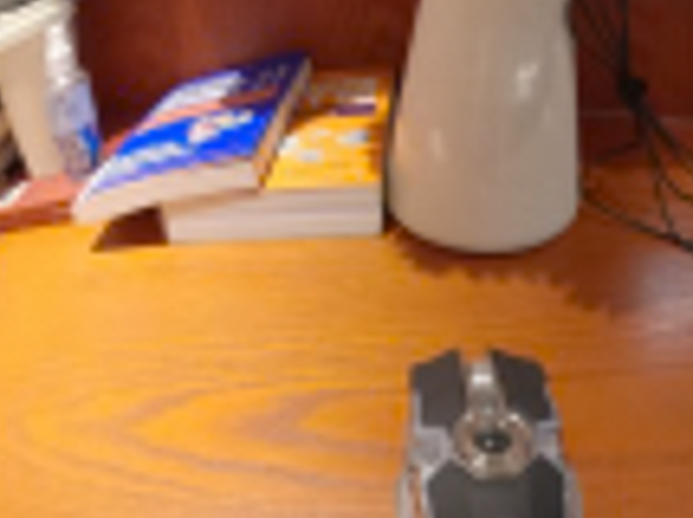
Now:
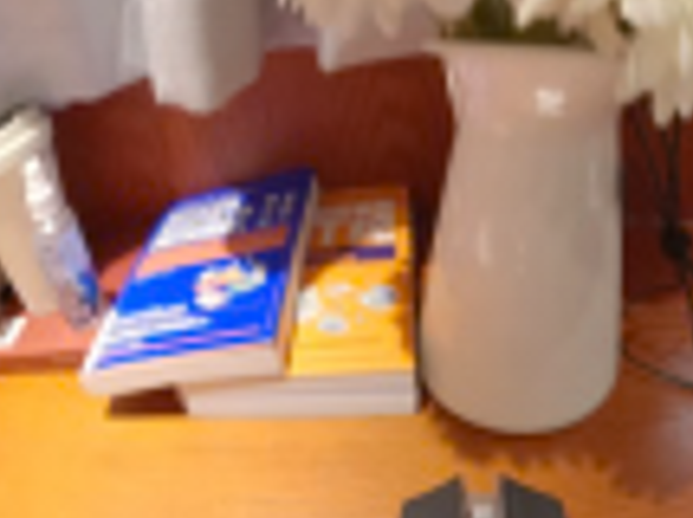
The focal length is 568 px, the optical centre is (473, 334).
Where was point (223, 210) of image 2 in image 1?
[221, 83]
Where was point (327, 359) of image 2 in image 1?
[300, 181]
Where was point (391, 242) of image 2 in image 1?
[372, 103]
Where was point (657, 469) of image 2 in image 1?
[613, 292]
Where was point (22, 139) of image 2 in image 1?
[49, 10]
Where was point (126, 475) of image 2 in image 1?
[102, 293]
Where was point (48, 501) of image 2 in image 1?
[25, 321]
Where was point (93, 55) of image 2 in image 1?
out of view
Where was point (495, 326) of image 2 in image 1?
[454, 135]
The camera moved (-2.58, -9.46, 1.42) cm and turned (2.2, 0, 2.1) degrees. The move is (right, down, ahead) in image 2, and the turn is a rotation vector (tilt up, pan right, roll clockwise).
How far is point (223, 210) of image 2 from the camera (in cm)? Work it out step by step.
Same point in image 1: (221, 83)
Lens distortion: too large to triangulate
Depth ≈ 42.0 cm
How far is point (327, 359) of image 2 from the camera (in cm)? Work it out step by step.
Same point in image 1: (300, 181)
Lens distortion: too large to triangulate
Depth ≈ 32.6 cm
